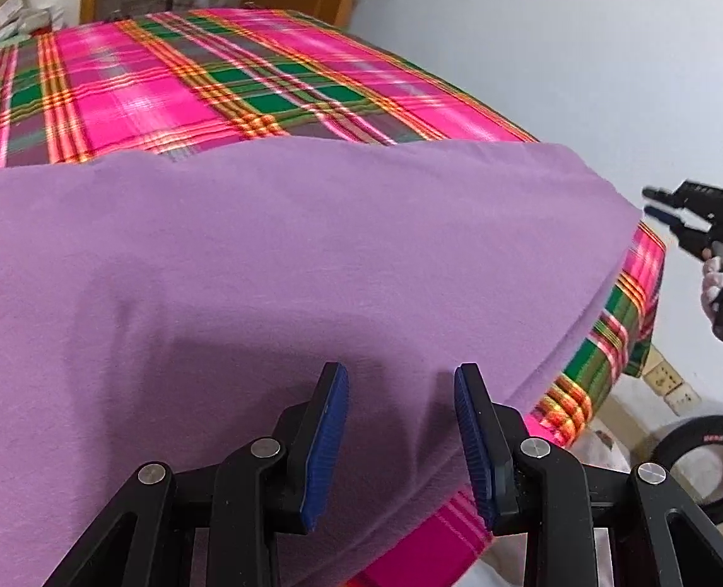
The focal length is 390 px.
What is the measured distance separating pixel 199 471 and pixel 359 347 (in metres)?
0.076

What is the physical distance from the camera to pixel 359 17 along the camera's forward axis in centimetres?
119.8

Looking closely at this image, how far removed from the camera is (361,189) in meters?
0.198

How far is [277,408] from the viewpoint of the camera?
0.390 ft

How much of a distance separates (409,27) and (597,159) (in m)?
0.753

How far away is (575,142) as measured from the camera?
0.813 metres

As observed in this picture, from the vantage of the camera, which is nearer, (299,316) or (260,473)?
(260,473)

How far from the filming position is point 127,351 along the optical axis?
0.378 feet

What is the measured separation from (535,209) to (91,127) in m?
0.324

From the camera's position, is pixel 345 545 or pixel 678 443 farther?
pixel 678 443

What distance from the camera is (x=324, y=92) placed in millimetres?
326

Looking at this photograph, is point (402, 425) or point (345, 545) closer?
point (345, 545)

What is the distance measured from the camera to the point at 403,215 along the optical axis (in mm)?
194

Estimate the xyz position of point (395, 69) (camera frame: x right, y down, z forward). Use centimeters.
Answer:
(3.8, -29.0, 44.3)

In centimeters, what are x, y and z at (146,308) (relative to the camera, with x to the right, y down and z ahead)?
(-7.8, 0.6, 12.5)

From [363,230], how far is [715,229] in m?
0.391

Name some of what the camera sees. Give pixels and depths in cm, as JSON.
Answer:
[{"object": "tyre", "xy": [705, 464], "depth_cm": 70.3}, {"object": "wall socket", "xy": [670, 386], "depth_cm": 80.7}, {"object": "purple garment", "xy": [219, 282], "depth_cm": 14.0}]

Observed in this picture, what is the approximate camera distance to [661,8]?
481mm
